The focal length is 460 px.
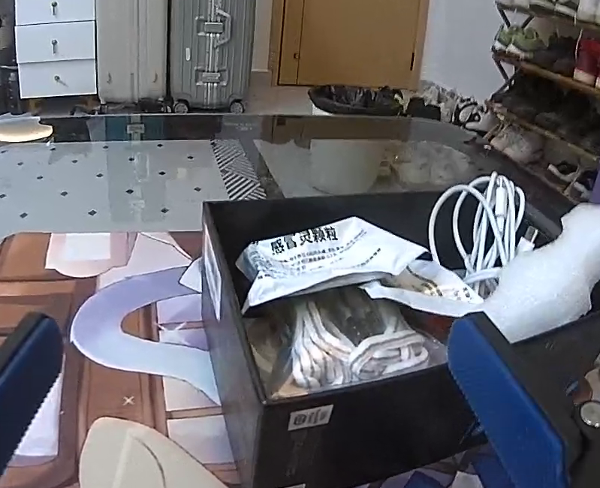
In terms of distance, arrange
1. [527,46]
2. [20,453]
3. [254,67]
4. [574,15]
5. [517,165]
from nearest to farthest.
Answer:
[20,453] → [517,165] → [574,15] → [527,46] → [254,67]

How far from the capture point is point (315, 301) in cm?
18.6

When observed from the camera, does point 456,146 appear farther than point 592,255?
Yes

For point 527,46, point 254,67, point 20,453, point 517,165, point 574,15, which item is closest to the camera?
point 20,453

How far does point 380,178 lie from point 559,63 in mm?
1396

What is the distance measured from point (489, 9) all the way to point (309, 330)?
92.00 inches

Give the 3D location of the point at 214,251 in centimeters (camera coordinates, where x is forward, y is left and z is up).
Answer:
(18.3, 3.4, -0.3)

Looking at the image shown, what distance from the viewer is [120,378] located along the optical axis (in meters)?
0.205

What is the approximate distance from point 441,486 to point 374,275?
0.330 feet

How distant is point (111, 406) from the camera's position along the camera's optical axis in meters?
0.190

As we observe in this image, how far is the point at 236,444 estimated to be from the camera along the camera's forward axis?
166 mm

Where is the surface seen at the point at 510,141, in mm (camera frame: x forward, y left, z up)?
(1772, -895, 403)

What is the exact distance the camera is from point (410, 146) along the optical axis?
1.849 feet

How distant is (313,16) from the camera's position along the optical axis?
7.361 feet

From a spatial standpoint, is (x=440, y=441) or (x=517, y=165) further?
(x=517, y=165)

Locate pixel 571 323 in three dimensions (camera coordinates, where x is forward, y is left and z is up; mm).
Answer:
(161, -109, -35)

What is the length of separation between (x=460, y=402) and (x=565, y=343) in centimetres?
5.4

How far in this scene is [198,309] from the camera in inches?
10.08

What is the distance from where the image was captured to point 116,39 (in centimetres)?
158.9

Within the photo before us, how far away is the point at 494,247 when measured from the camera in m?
0.215

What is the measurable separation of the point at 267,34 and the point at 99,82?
0.977m

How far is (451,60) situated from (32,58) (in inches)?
83.27
